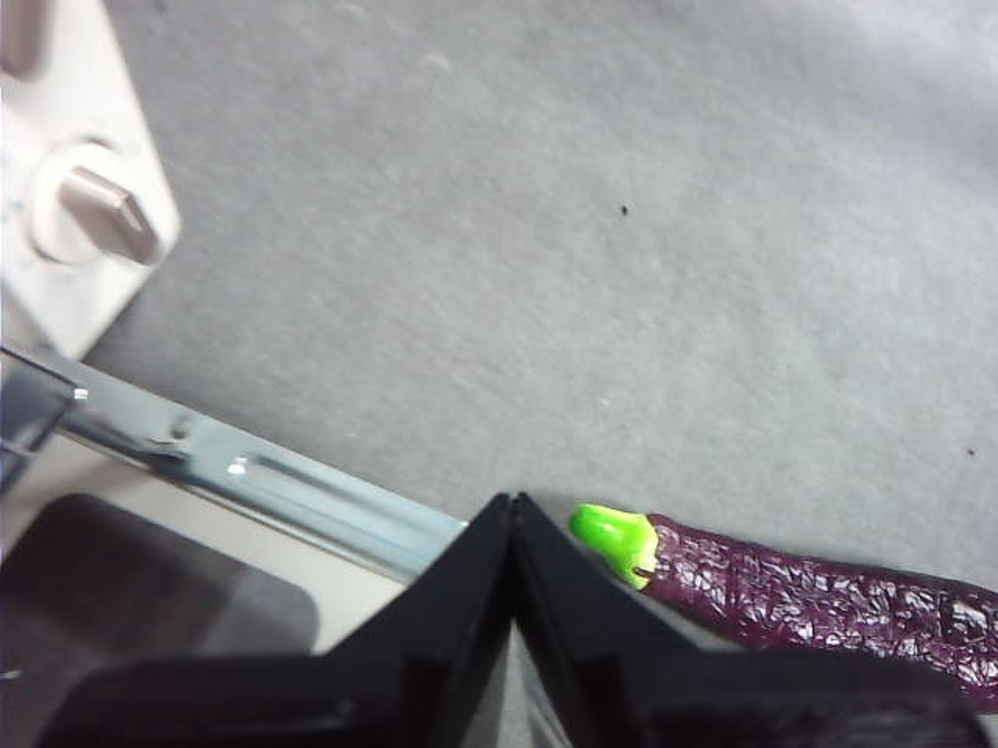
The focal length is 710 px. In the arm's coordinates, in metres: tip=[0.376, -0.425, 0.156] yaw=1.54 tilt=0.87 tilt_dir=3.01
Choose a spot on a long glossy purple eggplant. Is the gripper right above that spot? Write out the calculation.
Long glossy purple eggplant: at (760, 596)
Spot straight below the gripper: (469, 656)
Error right in the picture ≈ 0.096 m
Error up in the picture ≈ 0.018 m
Picture right, in the arm's axes = (cos(yaw), sin(yaw)) = (cos(1.54), sin(1.54)) = (0.031, 1.000)
Picture up, in the arm's axes = (-sin(yaw), cos(yaw)) = (-1.000, 0.031)
Move = error right · picture right + error up · picture up = 0.096 · (0.031, 1.000) + 0.018 · (-1.000, 0.031) = (-0.015, 0.097) m
New position = tip + move = (0.376, -0.425) + (-0.015, 0.097) = (0.361, -0.328) m
Distance to move = √((-0.015)² + 0.097²) = 0.098 m
Lined up (within 0.02 m)? 0.098 ≥ 0.02, so no
